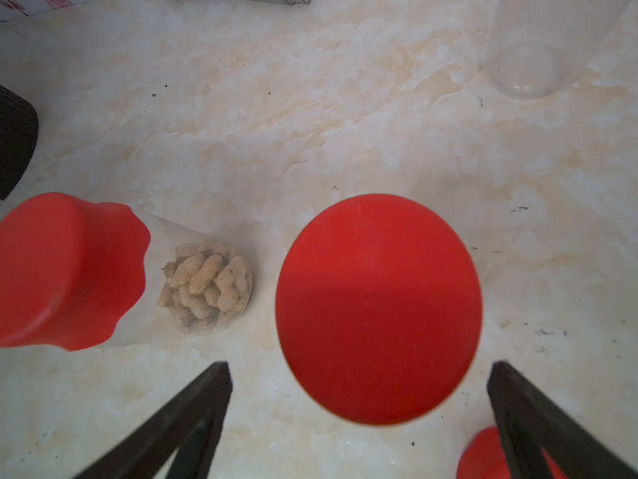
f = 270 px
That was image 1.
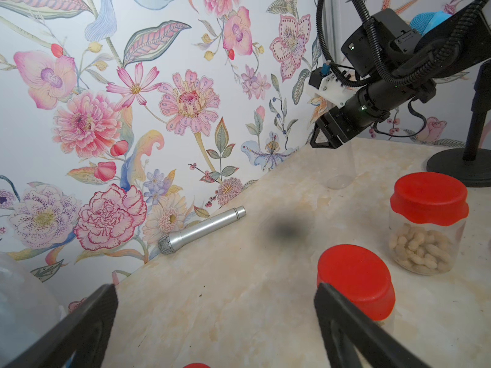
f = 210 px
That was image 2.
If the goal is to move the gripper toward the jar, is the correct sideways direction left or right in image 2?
right
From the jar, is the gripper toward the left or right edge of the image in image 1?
right
